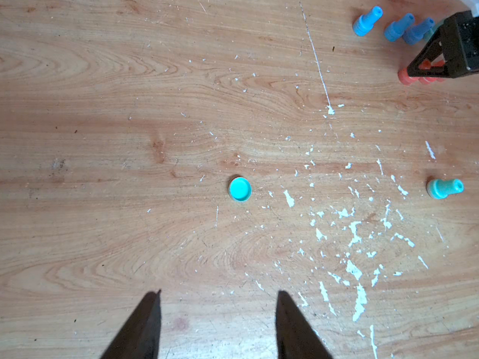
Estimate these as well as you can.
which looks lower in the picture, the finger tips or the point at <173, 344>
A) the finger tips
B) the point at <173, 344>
B) the point at <173, 344>
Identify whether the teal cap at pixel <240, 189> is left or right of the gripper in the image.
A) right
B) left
A) right
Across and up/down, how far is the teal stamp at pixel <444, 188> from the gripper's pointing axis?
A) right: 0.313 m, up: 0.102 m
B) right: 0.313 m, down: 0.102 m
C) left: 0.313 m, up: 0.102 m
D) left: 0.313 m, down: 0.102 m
B) right: 0.313 m, down: 0.102 m
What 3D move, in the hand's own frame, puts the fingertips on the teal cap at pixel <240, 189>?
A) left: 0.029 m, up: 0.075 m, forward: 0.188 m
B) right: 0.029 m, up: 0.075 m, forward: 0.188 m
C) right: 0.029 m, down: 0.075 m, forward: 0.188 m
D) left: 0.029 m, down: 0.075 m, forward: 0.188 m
C) right: 0.029 m, down: 0.075 m, forward: 0.188 m
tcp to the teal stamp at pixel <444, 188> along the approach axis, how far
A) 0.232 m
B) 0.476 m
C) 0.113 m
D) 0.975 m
A) 0.232 m
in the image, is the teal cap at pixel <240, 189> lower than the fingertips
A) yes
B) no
B) no
